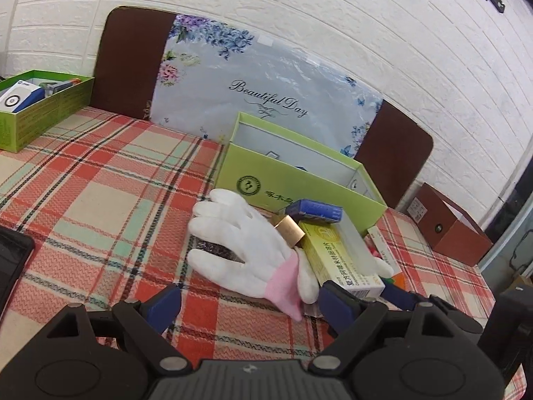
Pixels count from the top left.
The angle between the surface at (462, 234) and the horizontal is 88°.
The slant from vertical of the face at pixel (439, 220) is 0°.
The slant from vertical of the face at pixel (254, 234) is 77°.
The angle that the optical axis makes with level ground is 30°.
